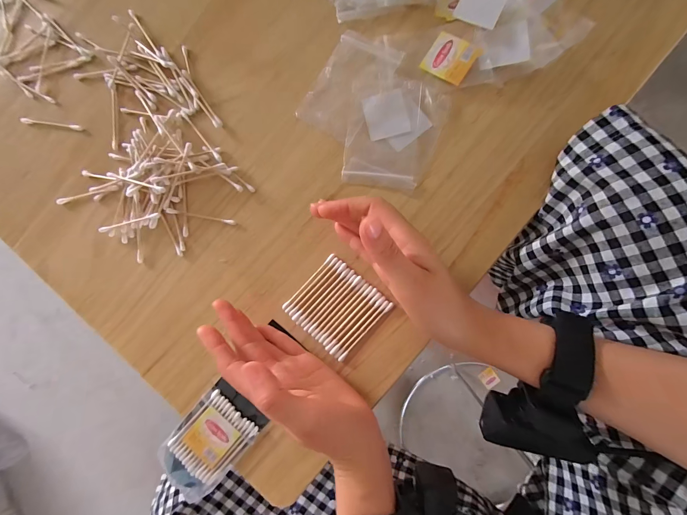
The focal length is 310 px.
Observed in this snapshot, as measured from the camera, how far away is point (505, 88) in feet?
0.934

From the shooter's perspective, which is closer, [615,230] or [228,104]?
[615,230]

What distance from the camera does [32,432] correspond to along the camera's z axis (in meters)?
0.837

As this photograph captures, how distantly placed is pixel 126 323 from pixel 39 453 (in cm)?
95.1

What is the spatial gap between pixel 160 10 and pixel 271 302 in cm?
32.2

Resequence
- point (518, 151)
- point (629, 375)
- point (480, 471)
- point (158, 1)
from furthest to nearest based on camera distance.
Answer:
point (480, 471), point (158, 1), point (518, 151), point (629, 375)

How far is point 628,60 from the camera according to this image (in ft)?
0.934

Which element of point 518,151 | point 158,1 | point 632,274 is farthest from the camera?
point 158,1

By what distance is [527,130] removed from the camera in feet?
0.930

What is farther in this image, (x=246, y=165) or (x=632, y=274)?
(x=246, y=165)

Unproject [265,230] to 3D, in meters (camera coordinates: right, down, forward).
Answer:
(-0.074, -0.025, 0.292)

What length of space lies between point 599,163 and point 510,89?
10.4 cm

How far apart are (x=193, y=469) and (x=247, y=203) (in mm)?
249

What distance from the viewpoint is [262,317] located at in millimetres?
289

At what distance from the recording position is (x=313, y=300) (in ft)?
0.935

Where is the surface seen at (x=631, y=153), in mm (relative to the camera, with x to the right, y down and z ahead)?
(212, -77, 228)

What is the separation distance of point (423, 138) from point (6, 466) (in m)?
1.304

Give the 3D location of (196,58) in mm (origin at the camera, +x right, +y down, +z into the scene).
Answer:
(-148, -200, 310)

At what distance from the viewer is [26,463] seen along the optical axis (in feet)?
2.796

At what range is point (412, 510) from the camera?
0.232m

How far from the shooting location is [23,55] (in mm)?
328

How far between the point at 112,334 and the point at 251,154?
221mm
